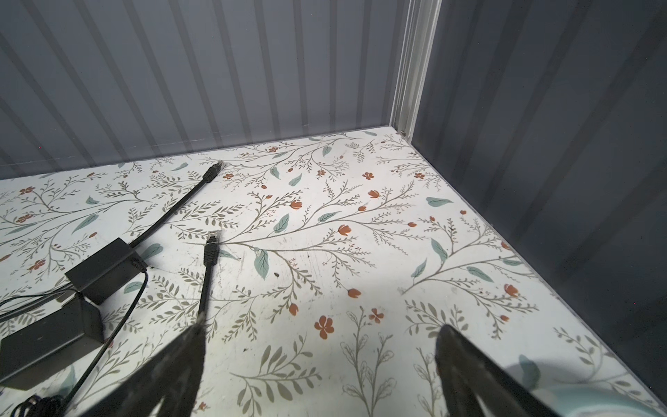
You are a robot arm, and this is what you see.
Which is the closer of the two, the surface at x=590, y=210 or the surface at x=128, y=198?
surface at x=590, y=210

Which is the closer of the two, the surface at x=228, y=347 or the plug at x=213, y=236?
surface at x=228, y=347

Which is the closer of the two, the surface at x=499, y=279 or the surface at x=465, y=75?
surface at x=499, y=279

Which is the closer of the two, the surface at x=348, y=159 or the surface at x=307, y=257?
surface at x=307, y=257

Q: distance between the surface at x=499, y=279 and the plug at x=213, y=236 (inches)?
11.8

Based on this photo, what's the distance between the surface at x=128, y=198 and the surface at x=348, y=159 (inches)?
12.8

